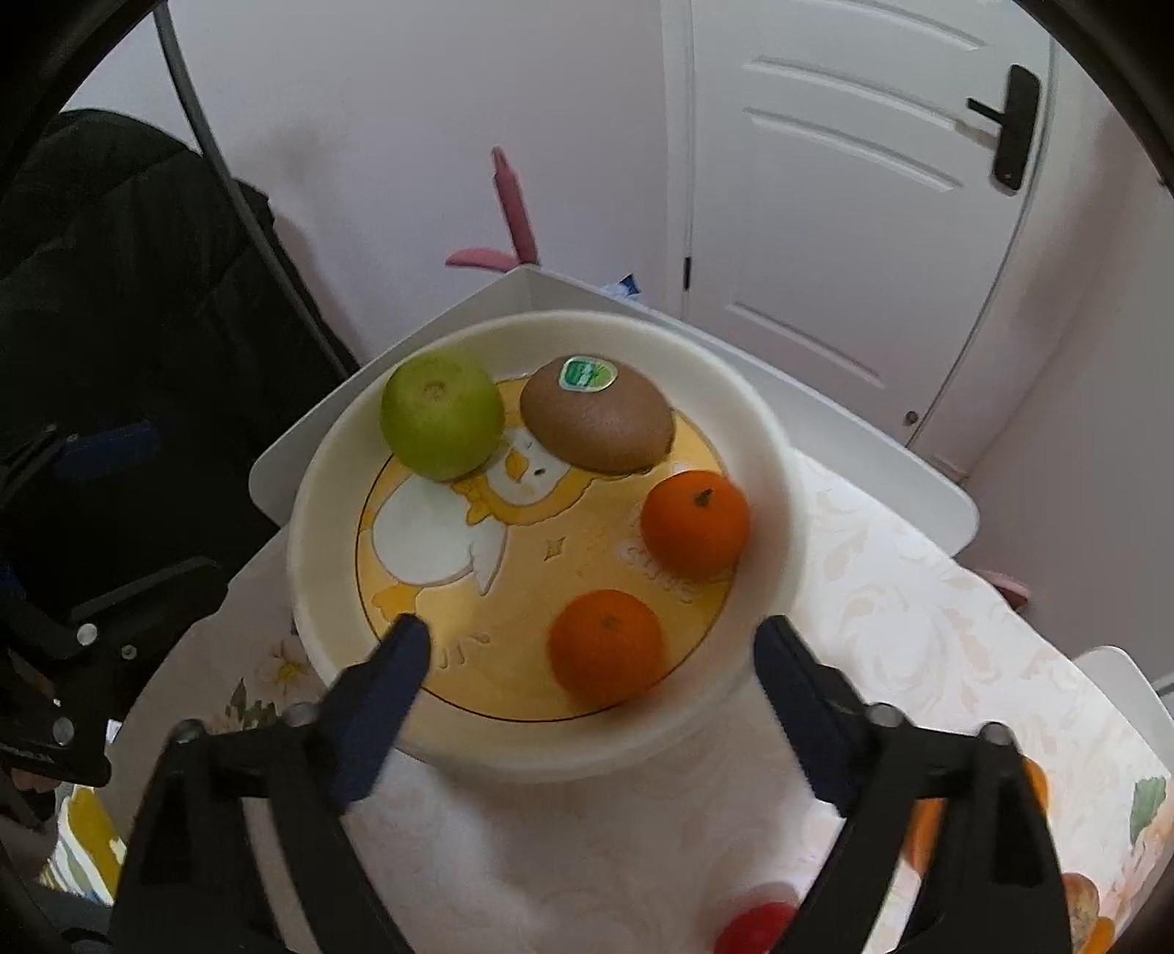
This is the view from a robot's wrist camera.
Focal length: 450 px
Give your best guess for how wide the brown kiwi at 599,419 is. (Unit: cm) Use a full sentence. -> To grasp the brown kiwi at 599,419, the gripper must open about 4.5cm.
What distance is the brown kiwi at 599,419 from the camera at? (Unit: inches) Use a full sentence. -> From where the picture was taken, the brown kiwi at 599,419 is about 6.5in away.
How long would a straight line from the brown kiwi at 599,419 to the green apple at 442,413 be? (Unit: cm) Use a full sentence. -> Taking depth into account, the brown kiwi at 599,419 and the green apple at 442,413 are 5.9cm apart.
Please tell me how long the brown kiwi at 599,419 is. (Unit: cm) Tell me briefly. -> The estimated length of the brown kiwi at 599,419 is 6.4cm.
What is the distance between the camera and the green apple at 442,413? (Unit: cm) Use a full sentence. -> In camera coordinates, the green apple at 442,413 has a depth of 16.1cm.
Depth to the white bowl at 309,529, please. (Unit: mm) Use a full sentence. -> The distance between the lens and the white bowl at 309,529 is 158mm.
